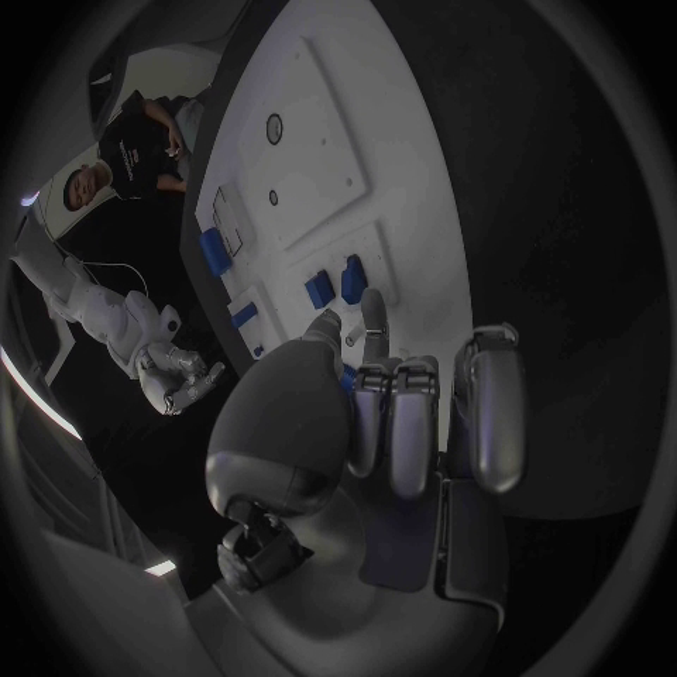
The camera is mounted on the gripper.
Tell me which of the surface at (370,257) and the surface at (452,192) is more distant from the lens. Answer in a sentence.
The surface at (370,257) is the more distant one.

distance from camera to the surface at (499,270)? No need to be exact. Tell me briefly.
Estimated at 9 cm.

How far back from the lens is the surface at (388,299)? No need to be exact. Answer in a sentence.
The camera is 14 cm from the surface at (388,299).

I wonder if the surface at (380,188) is further away from the camera than the surface at (277,188). Answer yes or no.
no

How much distance lies between the surface at (388,299) and the surface at (487,224), point to point? No need to be exact. Tell me briefly.
Around 8 cm, point to point.

